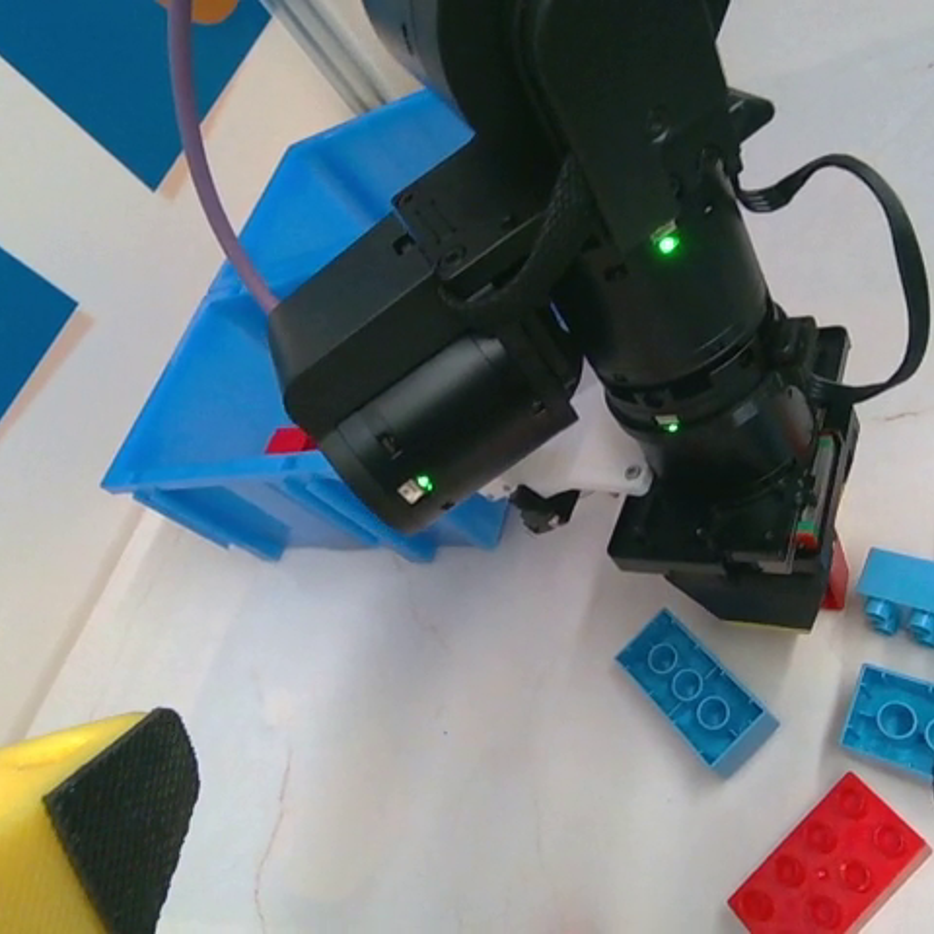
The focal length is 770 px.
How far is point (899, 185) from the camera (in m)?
0.417
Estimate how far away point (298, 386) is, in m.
0.178
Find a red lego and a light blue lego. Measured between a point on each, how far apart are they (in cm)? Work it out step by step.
Red lego: at (853, 851), depth ≈ 25.4 cm
Light blue lego: at (711, 709), depth ≈ 30.4 cm
Offset across the image ≈ 4.9 cm
Depth offset = 30.4 - 25.4 = 5.0 cm
Distance = √(offset across the image² + depth offset²) = √(4.9² + 5.0²) = 7.0 cm
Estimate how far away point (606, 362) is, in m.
0.211
